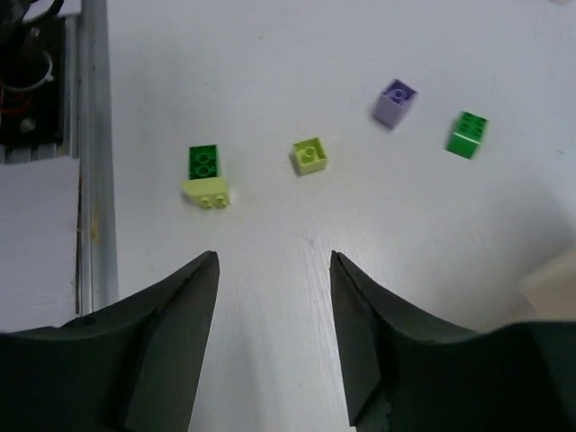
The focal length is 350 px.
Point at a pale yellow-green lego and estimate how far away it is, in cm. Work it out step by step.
Pixel: (209, 193)
Endpoints: (187, 196), (227, 191)
Size in the image = sqrt((227 - 187)**2 + (196 - 191)**2) = 40 px
Actual size ~ 4.3 cm
Distance = focal length * actual size / size in the image = 350 * 4.3 / 40 = 37.6 cm
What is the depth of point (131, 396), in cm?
7.1
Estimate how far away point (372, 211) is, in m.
0.39
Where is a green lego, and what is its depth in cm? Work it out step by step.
Pixel: (466, 137)
Endpoints: (460, 155), (475, 115)
Size in the image = sqrt((475 - 460)**2 + (155 - 115)**2) = 43 px
Actual size ~ 5.0 cm
Distance = focal length * actual size / size in the image = 350 * 5.0 / 43 = 40.7 cm
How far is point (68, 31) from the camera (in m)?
0.49
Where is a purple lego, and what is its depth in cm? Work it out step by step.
Pixel: (394, 103)
Endpoints: (380, 94), (406, 112)
Size in the image = sqrt((406 - 380)**2 + (112 - 94)**2) = 32 px
Actual size ~ 3.7 cm
Distance = focal length * actual size / size in the image = 350 * 3.7 / 32 = 40.5 cm
